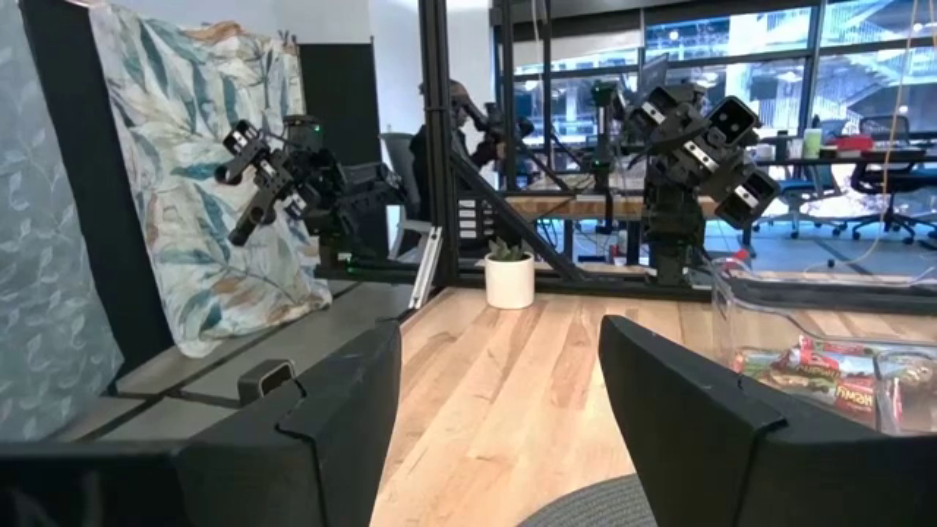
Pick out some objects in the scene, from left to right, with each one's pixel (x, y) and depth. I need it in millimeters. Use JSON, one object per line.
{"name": "leaf print curtain", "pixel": [59, 352], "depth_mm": 1743}
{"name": "leaf print curtain", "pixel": [174, 92], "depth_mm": 2279}
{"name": "white plant pot", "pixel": [508, 284], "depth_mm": 720}
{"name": "clear plastic bin", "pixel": [723, 359], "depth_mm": 512}
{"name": "snack bag", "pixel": [807, 343], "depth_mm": 476}
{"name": "snack bag", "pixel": [822, 365], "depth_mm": 426}
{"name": "black office chair", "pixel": [905, 177], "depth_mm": 3597}

